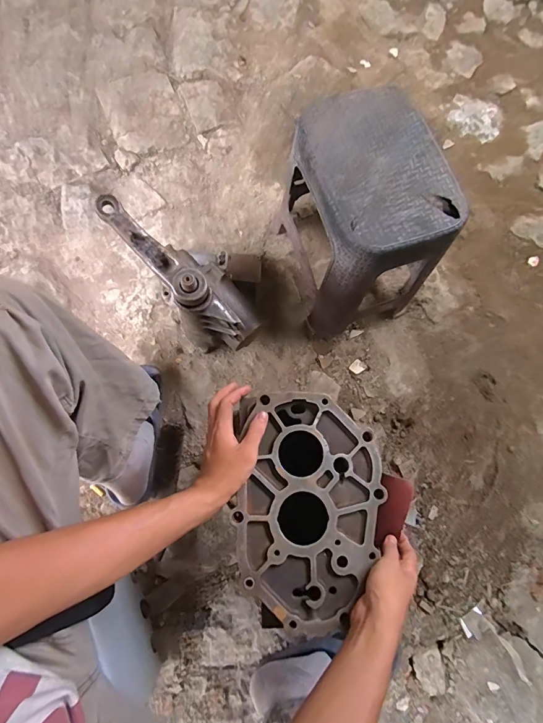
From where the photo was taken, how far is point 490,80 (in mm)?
933

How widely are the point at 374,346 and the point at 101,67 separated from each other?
3.103 ft

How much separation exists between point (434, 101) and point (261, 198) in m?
0.51

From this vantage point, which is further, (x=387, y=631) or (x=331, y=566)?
(x=331, y=566)

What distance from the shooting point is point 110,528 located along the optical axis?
0.35 metres

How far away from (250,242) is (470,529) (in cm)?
73.4

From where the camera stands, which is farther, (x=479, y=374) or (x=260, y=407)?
(x=479, y=374)

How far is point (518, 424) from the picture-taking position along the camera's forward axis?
741 millimetres

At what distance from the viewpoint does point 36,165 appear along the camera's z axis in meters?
0.82

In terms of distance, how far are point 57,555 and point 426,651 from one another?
0.62 metres

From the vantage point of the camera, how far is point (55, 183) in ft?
2.69

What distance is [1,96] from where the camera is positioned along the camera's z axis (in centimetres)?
85.9

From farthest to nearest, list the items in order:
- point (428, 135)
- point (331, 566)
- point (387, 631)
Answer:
point (428, 135), point (331, 566), point (387, 631)

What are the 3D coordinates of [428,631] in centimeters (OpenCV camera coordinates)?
(26.5, 45.8, 62.2)

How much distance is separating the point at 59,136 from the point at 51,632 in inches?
38.13

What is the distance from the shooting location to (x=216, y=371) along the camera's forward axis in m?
0.74

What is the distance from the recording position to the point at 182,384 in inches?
28.35

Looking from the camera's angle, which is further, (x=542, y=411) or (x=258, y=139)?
(x=258, y=139)

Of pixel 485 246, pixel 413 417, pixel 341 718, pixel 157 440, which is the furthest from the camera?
pixel 485 246

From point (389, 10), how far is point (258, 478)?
1.24 metres

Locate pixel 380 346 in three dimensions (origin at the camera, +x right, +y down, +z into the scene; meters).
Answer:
(0.232, -0.031, 0.783)

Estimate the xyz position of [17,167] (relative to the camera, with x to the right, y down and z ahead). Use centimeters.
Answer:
(-56.2, -43.0, 81.2)

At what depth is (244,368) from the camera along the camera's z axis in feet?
2.47
